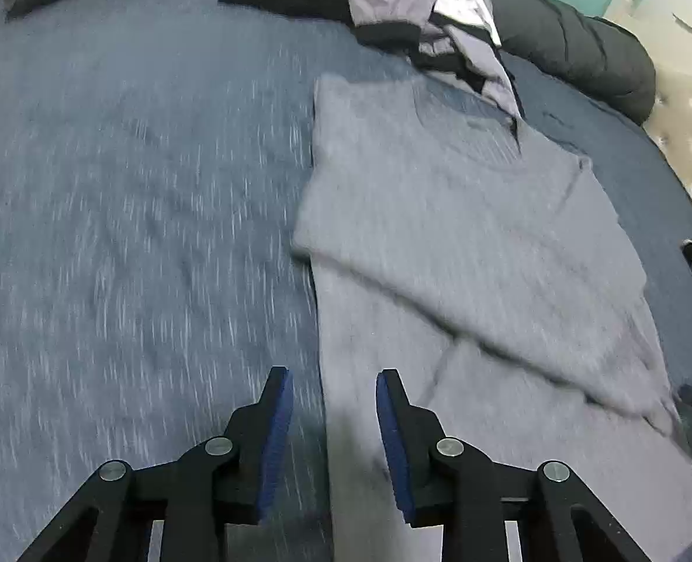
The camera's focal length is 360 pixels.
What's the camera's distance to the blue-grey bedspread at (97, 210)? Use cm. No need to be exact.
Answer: 20cm
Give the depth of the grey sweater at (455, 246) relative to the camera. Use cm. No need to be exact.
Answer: 28cm
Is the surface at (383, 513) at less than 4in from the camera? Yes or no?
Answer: no
